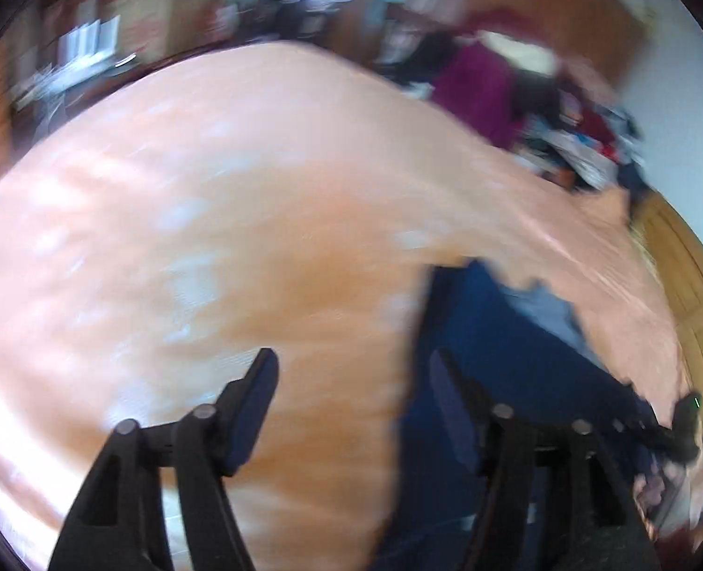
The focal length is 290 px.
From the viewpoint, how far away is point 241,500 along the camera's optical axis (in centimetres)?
9.6

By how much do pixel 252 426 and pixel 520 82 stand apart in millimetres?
1497

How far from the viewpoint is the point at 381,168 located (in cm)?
32.2

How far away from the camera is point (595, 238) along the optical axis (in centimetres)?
77.0

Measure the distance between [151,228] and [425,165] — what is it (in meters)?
0.368

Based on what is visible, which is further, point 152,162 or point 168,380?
point 152,162

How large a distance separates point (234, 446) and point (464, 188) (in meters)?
0.449

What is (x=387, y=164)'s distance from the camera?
335 mm

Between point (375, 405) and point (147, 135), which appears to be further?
point (147, 135)

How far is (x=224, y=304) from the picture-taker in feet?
0.489

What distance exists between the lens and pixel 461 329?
0.219 m

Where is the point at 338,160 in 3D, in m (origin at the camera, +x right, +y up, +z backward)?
(-0.014, 0.136, -0.293)

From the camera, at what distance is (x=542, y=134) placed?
110.4 cm

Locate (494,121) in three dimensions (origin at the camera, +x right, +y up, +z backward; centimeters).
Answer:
(66.6, 76.3, -106.3)

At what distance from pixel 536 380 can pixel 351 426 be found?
20.3cm

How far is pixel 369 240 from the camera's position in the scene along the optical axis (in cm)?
23.3

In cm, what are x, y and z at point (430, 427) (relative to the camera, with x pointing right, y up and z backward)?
(4.9, -8.7, -15.8)

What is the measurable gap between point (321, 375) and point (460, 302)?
141 millimetres

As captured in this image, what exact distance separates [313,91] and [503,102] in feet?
3.567

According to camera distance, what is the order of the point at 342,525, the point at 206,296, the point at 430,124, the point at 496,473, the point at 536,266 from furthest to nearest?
the point at 430,124, the point at 536,266, the point at 206,296, the point at 342,525, the point at 496,473

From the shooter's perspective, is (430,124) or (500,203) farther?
(430,124)

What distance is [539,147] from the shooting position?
114.8 cm

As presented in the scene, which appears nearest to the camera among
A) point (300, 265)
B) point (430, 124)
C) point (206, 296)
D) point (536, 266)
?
point (206, 296)
